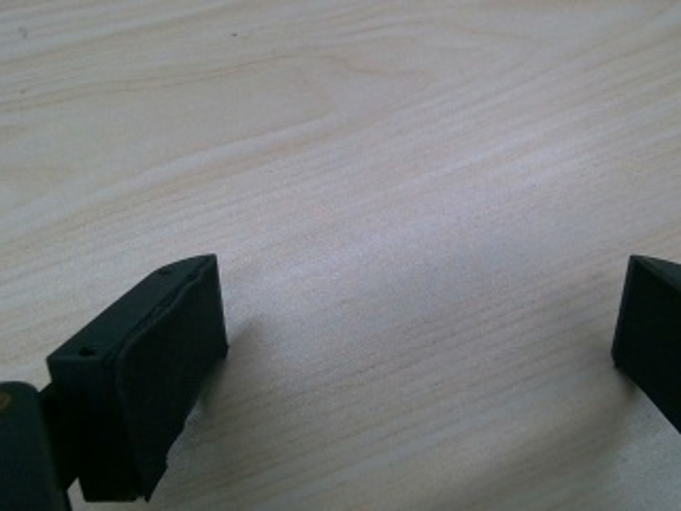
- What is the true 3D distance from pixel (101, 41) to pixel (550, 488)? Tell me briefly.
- It's about 0.181 m.
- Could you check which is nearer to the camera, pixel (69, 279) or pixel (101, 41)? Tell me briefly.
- pixel (69, 279)
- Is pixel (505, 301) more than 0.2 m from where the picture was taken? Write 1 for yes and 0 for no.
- 0
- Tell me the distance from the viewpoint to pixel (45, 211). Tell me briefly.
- Depth: 0.128 m.
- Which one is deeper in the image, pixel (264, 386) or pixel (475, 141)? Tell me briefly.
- pixel (475, 141)
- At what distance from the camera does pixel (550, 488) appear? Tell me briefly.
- 0.087 m or so.
